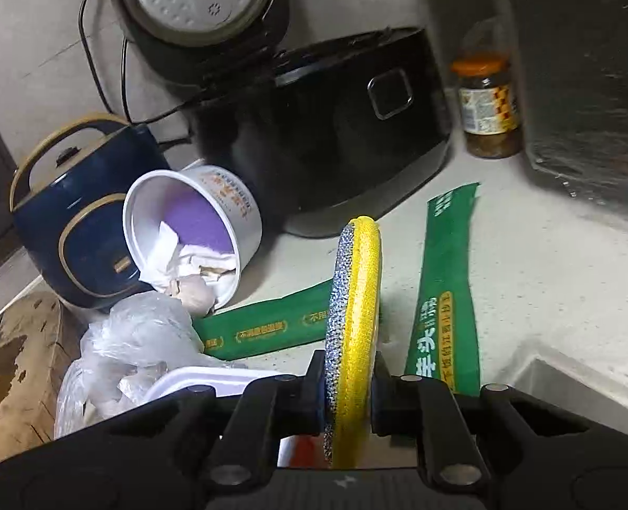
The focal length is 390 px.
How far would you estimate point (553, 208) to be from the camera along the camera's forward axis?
30.9cm

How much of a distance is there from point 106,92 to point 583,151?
62.1 cm

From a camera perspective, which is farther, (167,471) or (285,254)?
(285,254)

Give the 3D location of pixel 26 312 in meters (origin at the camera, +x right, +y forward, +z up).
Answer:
(-0.408, 0.437, -0.076)

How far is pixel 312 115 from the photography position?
322mm

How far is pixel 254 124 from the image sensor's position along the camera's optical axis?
0.340m

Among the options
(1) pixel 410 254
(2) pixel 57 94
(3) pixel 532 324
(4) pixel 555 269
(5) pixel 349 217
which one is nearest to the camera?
(3) pixel 532 324

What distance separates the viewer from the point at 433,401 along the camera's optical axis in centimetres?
7.9

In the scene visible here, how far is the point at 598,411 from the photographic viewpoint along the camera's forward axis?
6.89 inches

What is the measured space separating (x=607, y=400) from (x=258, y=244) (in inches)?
12.63

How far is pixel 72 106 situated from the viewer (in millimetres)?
491

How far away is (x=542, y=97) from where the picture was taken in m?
0.262

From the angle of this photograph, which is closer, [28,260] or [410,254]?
[410,254]

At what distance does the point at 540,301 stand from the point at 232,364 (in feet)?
0.783

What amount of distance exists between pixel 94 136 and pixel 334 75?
35.8cm

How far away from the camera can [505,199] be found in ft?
1.134

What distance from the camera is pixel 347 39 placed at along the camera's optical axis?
0.474 meters

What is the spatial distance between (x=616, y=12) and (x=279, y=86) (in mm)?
271

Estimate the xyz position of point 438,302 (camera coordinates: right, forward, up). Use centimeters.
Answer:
(8.2, 24.9, -3.1)

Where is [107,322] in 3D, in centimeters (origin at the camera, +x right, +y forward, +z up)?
(-16.8, 28.1, -5.3)

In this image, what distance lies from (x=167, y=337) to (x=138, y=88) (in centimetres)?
44.8

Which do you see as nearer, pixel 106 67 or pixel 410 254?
pixel 410 254

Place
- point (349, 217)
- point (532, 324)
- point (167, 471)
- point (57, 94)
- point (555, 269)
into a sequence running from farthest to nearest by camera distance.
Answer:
point (57, 94)
point (349, 217)
point (555, 269)
point (532, 324)
point (167, 471)
